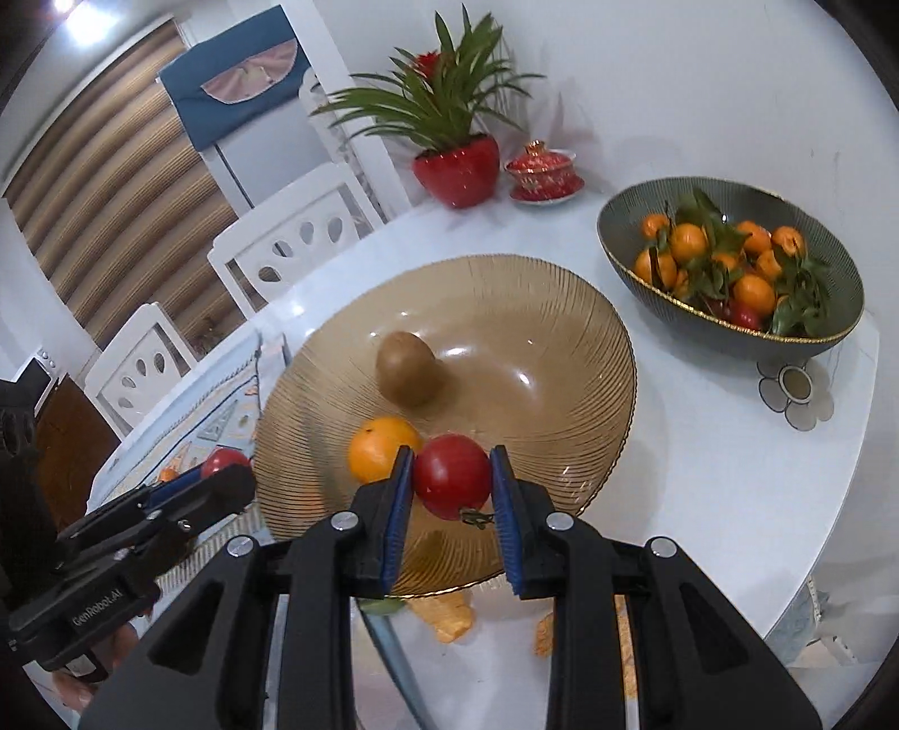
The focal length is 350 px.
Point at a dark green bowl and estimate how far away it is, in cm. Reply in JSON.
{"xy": [747, 348], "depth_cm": 16.2}
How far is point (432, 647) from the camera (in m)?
0.167
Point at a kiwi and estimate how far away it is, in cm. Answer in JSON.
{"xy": [407, 368], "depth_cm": 26.7}
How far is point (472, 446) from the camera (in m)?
0.118
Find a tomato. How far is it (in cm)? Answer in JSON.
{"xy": [450, 472], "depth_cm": 11.0}
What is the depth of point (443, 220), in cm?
57.2
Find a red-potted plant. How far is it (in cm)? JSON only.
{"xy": [432, 100], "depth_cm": 42.2}
